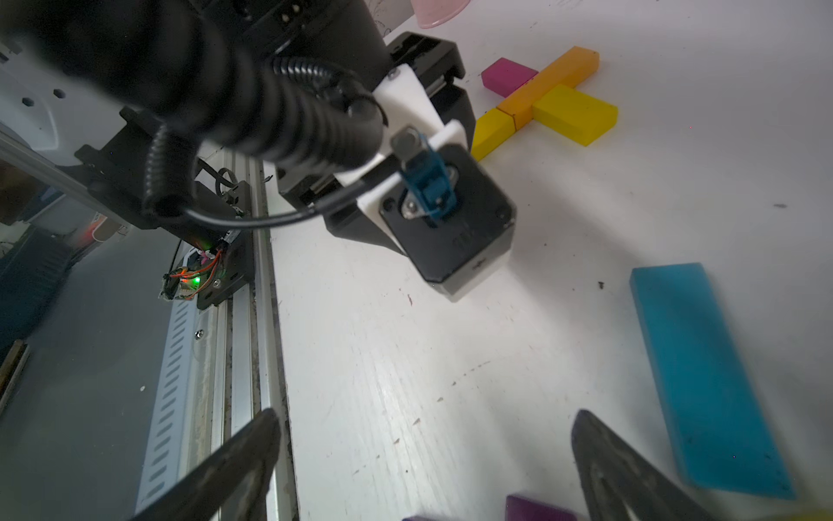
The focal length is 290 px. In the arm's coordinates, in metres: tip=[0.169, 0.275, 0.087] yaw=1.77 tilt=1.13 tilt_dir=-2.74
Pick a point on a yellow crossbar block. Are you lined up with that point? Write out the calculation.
Yellow crossbar block: at (575, 115)
Where the gripper would land if lowered vertically: (478, 449)
Gap right in the image ≈ 0.105 m
Gap up in the image ≈ 0.206 m
Image right, in the arm's axes = (cos(yaw), sin(yaw)) = (cos(1.77), sin(1.77)) = (-0.198, 0.980)
Image up, in the arm's axes = (-sin(yaw), cos(yaw)) = (-0.980, -0.198)
Move = gap right * image right + gap up * image up = 0.105 * (-0.198, 0.980) + 0.206 * (-0.980, -0.198) = (-0.223, 0.062) m
Goal = tip + move = (0.169, 0.275) + (-0.223, 0.062) = (-0.054, 0.337) m
Length of the move = sqrt((-0.223)^2 + 0.062^2) = 0.231 m
Lined up (within 0.02 m)? 0.231 >= 0.02, so no
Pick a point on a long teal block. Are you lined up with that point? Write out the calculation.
Long teal block: at (703, 379)
Where the gripper would land if lowered vertically: (478, 449)
Gap right in the image ≈ 0.103 m
Gap up in the image ≈ 0.020 m
Image right, in the arm's axes = (cos(yaw), sin(yaw)) = (cos(1.77), sin(1.77)) = (-0.198, 0.980)
Image up, in the arm's axes = (-sin(yaw), cos(yaw)) = (-0.980, -0.198)
Move = gap right * image right + gap up * image up = 0.103 * (-0.198, 0.980) + 0.020 * (-0.980, -0.198) = (-0.040, 0.097) m
Goal = tip + move = (0.169, 0.275) + (-0.040, 0.097) = (0.129, 0.372) m
Length of the move = sqrt((-0.040)^2 + 0.097^2) = 0.105 m
Lined up (within 0.02 m)? 0.105 >= 0.02, so no
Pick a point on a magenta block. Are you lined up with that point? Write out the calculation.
Magenta block: at (509, 76)
Where the gripper would land if lowered vertically: (478, 449)
Gap right in the image ≈ 0.069 m
Gap up in the image ≈ 0.297 m
Image right, in the arm's axes = (cos(yaw), sin(yaw)) = (cos(1.77), sin(1.77)) = (-0.198, 0.980)
Image up, in the arm's axes = (-sin(yaw), cos(yaw)) = (-0.980, -0.198)
Move = gap right * image right + gap up * image up = 0.069 * (-0.198, 0.980) + 0.297 * (-0.980, -0.198) = (-0.305, 0.009) m
Goal = tip + move = (0.169, 0.275) + (-0.305, 0.009) = (-0.136, 0.284) m
Length of the move = sqrt((-0.305)^2 + 0.009^2) = 0.305 m
Lined up (within 0.02 m)? 0.305 >= 0.02, so no
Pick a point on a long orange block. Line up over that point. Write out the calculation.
Long orange block: at (550, 80)
Where the gripper would land if lowered vertically: (478, 449)
Gap right in the image ≈ 0.100 m
Gap up in the image ≈ 0.260 m
Image right, in the arm's axes = (cos(yaw), sin(yaw)) = (cos(1.77), sin(1.77)) = (-0.198, 0.980)
Image up, in the arm's axes = (-sin(yaw), cos(yaw)) = (-0.980, -0.198)
Move = gap right * image right + gap up * image up = 0.100 * (-0.198, 0.980) + 0.260 * (-0.980, -0.198) = (-0.275, 0.047) m
Goal = tip + move = (0.169, 0.275) + (-0.275, 0.047) = (-0.106, 0.322) m
Length of the move = sqrt((-0.275)^2 + 0.047^2) = 0.279 m
Lined up before moving (within 0.02 m)? 0.279 >= 0.02, so no
